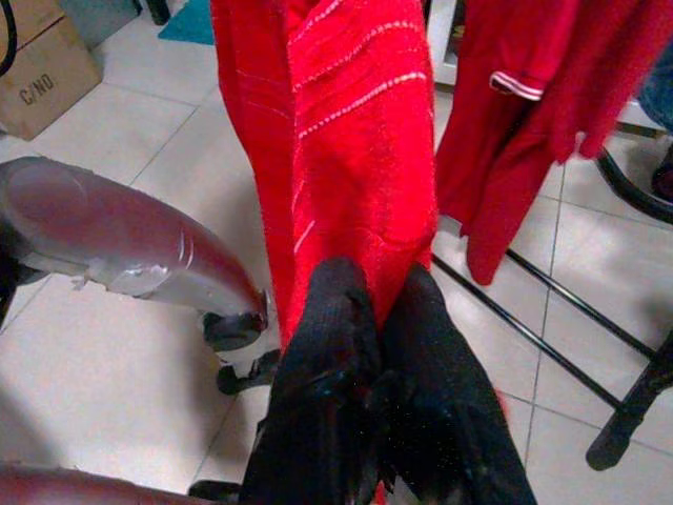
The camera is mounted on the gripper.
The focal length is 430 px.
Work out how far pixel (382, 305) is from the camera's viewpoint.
Approximately 7.5 centimeters
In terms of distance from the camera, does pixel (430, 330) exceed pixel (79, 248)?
No
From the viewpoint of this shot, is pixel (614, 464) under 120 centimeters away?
Yes
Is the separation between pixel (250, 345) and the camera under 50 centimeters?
No
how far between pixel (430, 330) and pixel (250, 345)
Approximately 58.0 centimeters
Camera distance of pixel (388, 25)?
Approximately 9.9 centimeters
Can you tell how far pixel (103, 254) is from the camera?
Approximately 36.6 centimeters
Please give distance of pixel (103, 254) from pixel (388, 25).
Approximately 34.6 centimeters
